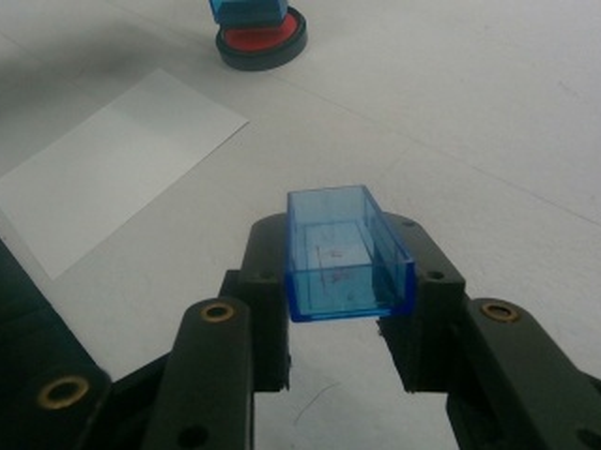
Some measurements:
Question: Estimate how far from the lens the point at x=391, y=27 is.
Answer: Close to 301 mm.

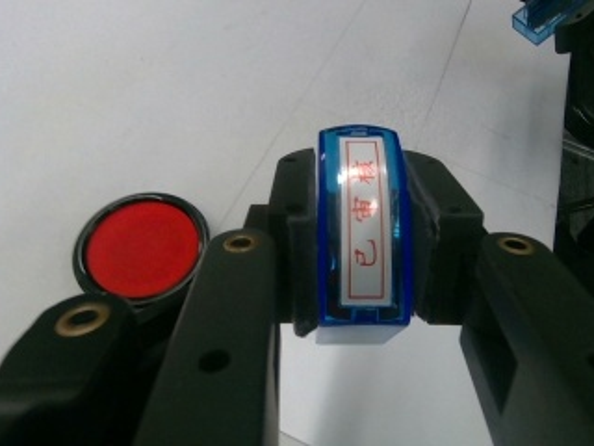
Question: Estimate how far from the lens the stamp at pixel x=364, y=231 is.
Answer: Close to 91 mm.

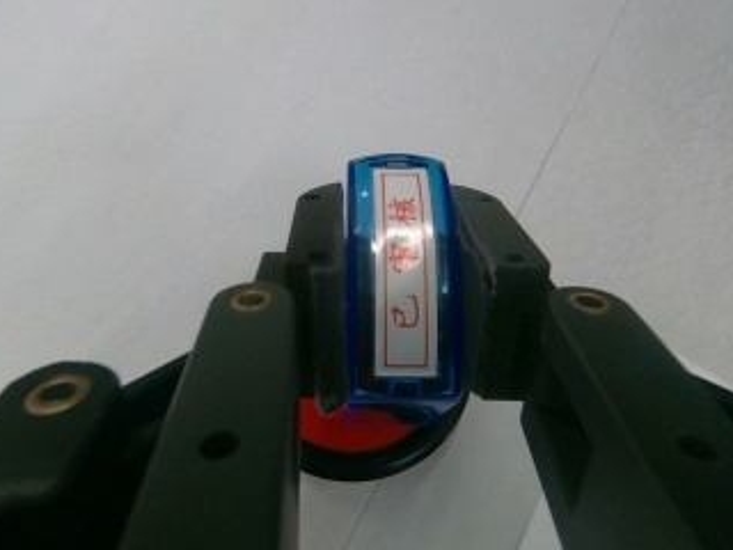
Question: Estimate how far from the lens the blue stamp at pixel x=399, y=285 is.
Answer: Close to 95 mm.

